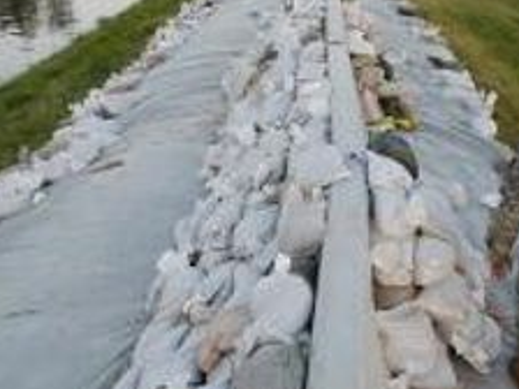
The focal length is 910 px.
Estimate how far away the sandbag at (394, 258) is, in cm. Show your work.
Endpoints: (391, 236), (391, 286)
Real size: about 24.3 cm
Size in the image = 286 - 236 = 50 px
Distance from the camera = focal length * real size / size in the image = 910 * 24.3 / 50 = 442.3 cm
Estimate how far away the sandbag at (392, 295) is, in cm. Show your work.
Endpoints: (372, 292), (417, 294)
Real size: about 21.6 cm
Size in the image = sqrt((417 - 372)^2 + (294 - 292)^2) = 45 px
Distance from the camera = focal length * real size / size in the image = 910 * 21.6 / 45 = 436.8 cm
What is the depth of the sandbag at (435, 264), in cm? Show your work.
Endpoints: (427, 235), (427, 287)
Real size: about 25.2 cm
Size in the image = 287 - 235 = 52 px
Distance from the camera = focal length * real size / size in the image = 910 * 25.2 / 52 = 441.0 cm
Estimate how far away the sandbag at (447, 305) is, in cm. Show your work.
Endpoints: (436, 282), (465, 330)
Real size: about 26.6 cm
Size in the image = sqrt((465 - 436)^2 + (330 - 282)^2) = 56 px
Distance from the camera = focal length * real size / size in the image = 910 * 26.6 / 56 = 432.2 cm
